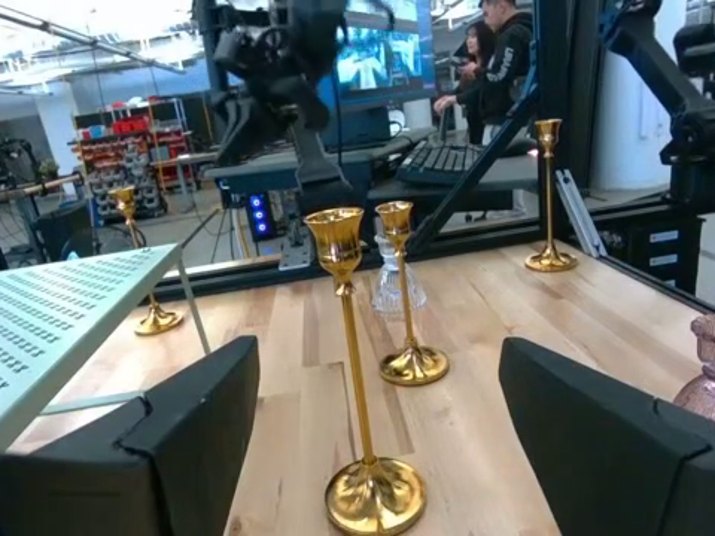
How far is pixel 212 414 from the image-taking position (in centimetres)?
7.6

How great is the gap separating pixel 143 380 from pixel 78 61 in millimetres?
3860

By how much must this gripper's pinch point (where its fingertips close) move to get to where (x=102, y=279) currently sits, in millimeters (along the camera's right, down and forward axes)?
(-171, -13, 195)

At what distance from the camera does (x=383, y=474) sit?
294mm

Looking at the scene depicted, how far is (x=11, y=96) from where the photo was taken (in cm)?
340.0

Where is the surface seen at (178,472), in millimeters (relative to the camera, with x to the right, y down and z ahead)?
(-25, 28, 65)

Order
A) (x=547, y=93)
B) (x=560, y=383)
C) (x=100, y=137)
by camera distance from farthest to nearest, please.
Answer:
(x=100, y=137) > (x=547, y=93) > (x=560, y=383)

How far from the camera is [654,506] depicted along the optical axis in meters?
0.06

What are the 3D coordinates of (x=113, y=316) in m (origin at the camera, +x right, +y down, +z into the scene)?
(-0.130, 0.026, 0.250)

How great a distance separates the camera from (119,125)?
3.59m

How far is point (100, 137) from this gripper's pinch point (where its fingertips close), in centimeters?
410.0

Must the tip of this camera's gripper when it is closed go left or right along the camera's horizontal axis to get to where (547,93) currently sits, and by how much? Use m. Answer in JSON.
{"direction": "right", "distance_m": 0.250}

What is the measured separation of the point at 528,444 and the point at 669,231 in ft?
2.32

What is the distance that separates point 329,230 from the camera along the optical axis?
24.2 centimetres

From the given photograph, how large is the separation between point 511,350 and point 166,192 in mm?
4007

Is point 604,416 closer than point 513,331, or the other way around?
point 604,416

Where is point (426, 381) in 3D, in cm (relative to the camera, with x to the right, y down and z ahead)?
(5.8, 9.6, 41.0)

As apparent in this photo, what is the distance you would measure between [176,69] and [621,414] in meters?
4.08

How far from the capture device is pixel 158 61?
11.647 ft

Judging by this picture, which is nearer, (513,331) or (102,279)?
(102,279)

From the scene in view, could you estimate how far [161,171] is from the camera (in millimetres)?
3689

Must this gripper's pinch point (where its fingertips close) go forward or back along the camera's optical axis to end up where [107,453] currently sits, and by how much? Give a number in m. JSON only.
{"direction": "back", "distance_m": 0.054}

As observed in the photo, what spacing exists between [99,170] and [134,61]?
0.86 m

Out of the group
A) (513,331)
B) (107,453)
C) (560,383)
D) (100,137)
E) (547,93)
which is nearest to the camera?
(107,453)

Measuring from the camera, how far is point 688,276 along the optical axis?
707mm
